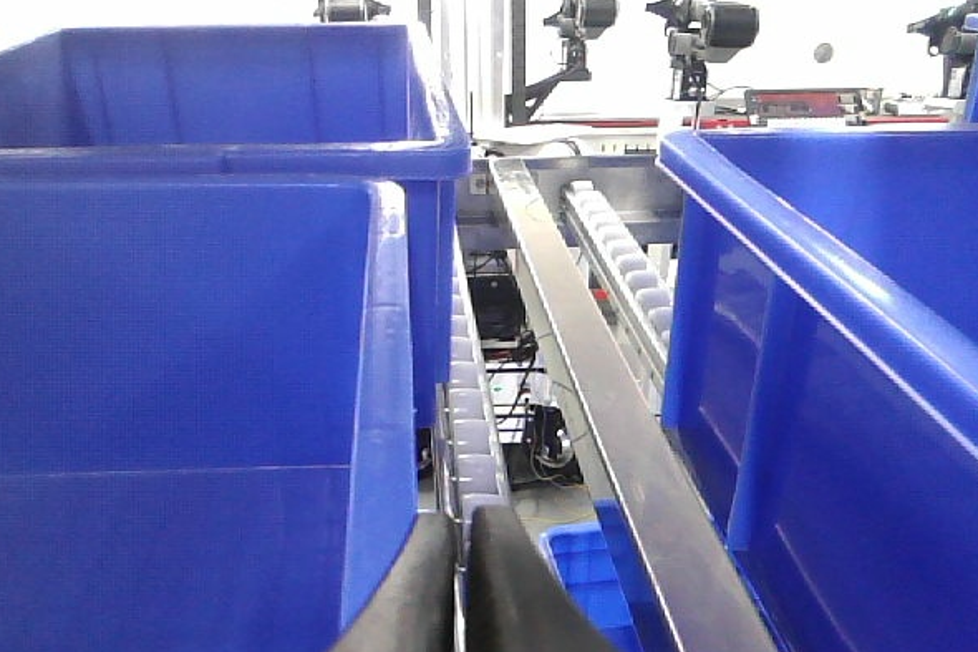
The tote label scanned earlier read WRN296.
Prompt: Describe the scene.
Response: A black gripper reaches toward a metal rack with roller tracks, with large blue plastic bins on both sides. Cables and dark equipment can be seen below through the gap. Several dark devices on mounts stand in the bright background.

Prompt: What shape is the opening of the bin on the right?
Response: Roughly rectangular

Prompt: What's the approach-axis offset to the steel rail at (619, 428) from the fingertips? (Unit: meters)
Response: To be level with the steel rail at (619, 428), the gripper must still advance 0.284 m.

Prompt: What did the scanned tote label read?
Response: The scanned tote label read WRN296.

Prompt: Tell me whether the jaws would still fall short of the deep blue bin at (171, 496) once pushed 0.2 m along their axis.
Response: Yes

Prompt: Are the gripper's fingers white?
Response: No, they're black.

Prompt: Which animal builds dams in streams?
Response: The beaver

